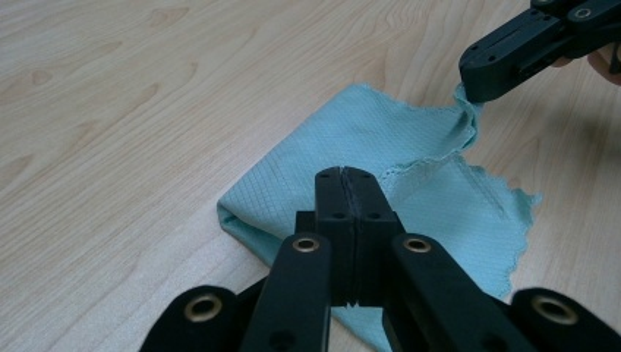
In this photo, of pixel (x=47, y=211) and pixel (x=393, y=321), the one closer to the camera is pixel (x=393, y=321).
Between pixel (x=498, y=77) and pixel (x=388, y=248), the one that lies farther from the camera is pixel (x=498, y=77).
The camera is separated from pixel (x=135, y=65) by 9 in.
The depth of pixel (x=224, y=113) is 8 in.
